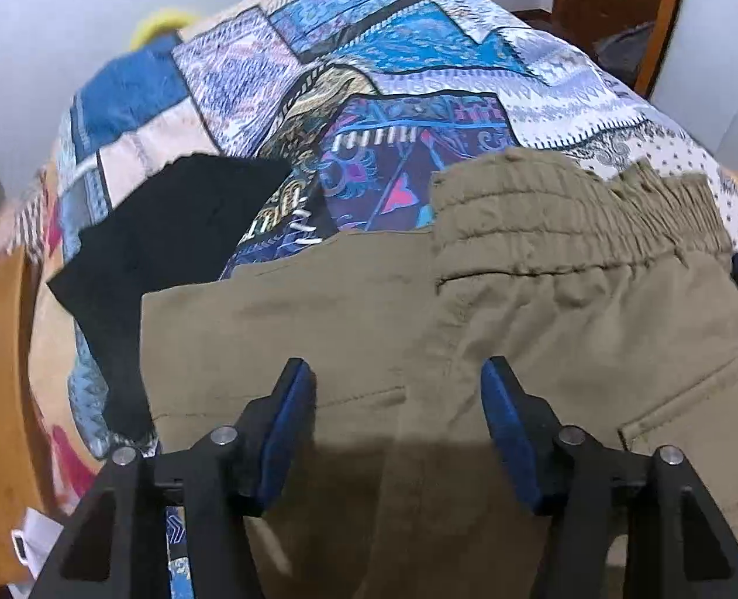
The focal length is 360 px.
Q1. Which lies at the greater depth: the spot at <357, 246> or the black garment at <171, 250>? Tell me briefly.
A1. That would be the black garment at <171, 250>.

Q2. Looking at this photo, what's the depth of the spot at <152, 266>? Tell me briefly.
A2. I'd say 30.4 centimetres.

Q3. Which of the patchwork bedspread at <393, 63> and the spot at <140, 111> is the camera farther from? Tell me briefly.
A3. the spot at <140, 111>

